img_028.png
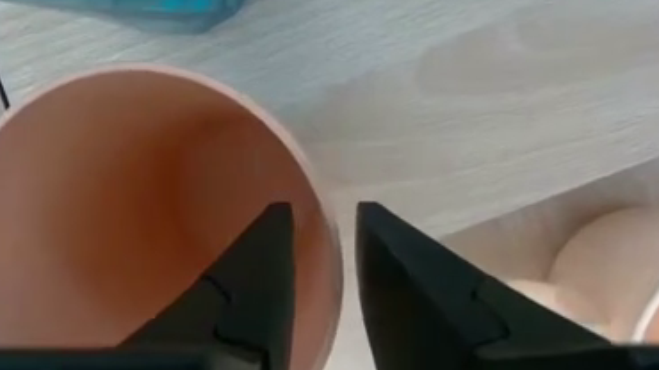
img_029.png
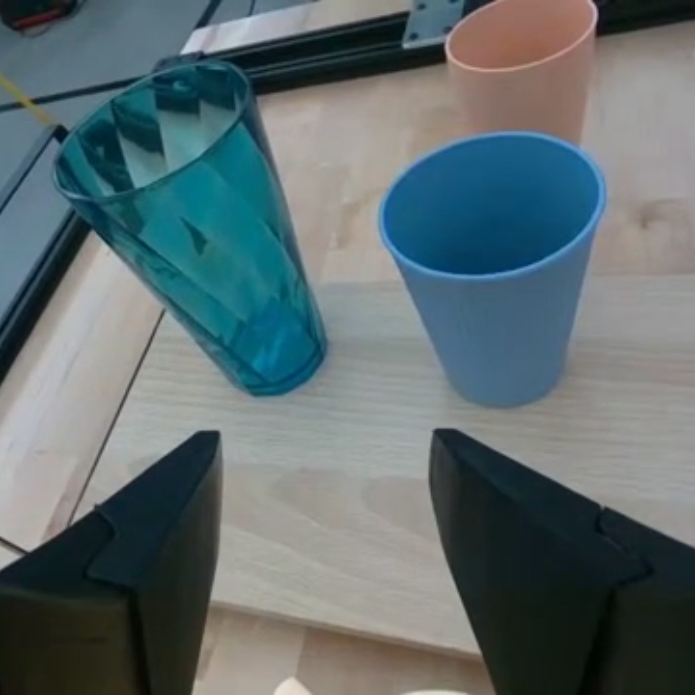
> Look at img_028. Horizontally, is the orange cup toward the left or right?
left
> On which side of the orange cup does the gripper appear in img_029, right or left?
left
